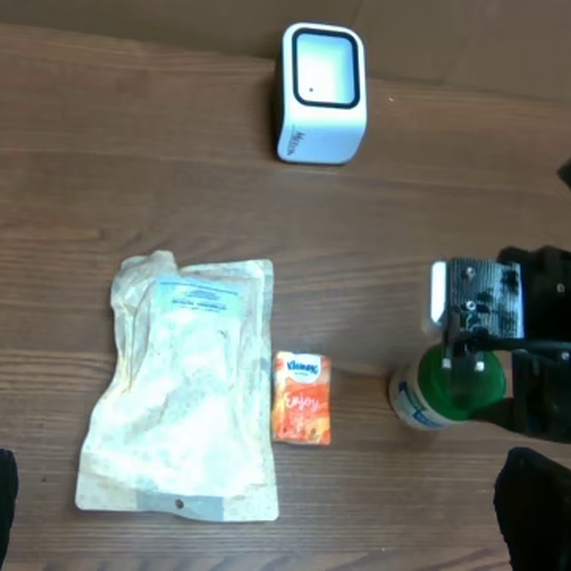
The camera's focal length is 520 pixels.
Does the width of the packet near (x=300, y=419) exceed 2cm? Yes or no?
Yes.
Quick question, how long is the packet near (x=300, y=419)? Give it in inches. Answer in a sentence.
The maximum extent of the packet near (x=300, y=419) is roughly 3in.
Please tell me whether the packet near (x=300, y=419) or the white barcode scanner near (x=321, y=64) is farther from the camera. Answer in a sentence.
Checking the packet near (x=300, y=419) against the white barcode scanner near (x=321, y=64), the farther from the camera turns out to be the white barcode scanner.
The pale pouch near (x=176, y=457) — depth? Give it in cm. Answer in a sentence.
Measured from the camera, the pale pouch near (x=176, y=457) is 40cm away.
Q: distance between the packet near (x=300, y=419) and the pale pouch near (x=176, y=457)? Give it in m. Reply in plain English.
Straight-line distance, the packet near (x=300, y=419) to the pale pouch near (x=176, y=457): 0.11m.
